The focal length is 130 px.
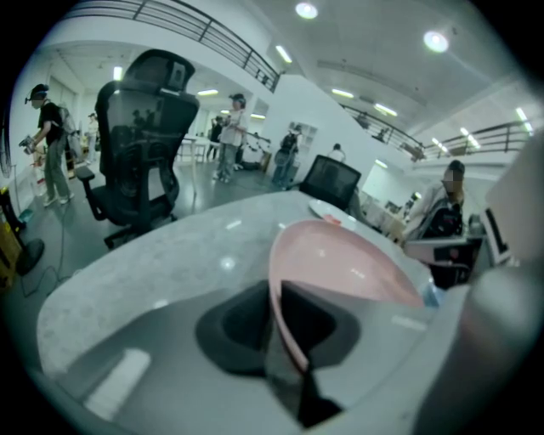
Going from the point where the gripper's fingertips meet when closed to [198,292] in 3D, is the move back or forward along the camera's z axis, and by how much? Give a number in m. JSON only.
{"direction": "back", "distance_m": 0.019}

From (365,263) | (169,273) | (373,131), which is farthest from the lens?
(373,131)

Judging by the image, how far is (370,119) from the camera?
11.777 feet

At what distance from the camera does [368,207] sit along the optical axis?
1847 millimetres

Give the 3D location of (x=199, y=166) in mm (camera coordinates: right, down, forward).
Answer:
(-1761, -1240, 2668)

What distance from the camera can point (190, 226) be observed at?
152 millimetres

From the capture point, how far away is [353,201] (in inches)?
39.92

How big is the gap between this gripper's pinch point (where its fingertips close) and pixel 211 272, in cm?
6.9

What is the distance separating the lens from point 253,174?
3310mm

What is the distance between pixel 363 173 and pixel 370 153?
2.070 ft

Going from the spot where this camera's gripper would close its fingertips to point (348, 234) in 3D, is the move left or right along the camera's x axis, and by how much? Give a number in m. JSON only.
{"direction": "right", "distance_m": 0.115}

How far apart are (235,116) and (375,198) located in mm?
5576

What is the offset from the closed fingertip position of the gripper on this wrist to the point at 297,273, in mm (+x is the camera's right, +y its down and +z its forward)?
(20, 10, 29)

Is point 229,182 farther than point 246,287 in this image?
Yes

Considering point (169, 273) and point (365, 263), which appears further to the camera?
point (365, 263)

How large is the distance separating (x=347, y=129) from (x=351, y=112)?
2.222 meters

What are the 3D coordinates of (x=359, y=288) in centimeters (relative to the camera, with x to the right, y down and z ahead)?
(12.1, 10.0, 14.7)

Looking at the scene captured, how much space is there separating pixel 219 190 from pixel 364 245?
2067mm

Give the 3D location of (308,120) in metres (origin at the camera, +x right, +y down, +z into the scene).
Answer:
(1.012, -2.874, 3.139)

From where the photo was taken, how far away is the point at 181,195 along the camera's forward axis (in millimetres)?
1458

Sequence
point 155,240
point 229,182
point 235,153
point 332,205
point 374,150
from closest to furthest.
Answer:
point 155,240
point 332,205
point 235,153
point 229,182
point 374,150

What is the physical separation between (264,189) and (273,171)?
4.775 feet

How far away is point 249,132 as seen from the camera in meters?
2.908

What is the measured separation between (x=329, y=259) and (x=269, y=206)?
167 millimetres

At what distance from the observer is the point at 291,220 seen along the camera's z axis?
0.254 m

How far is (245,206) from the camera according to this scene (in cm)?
24.5
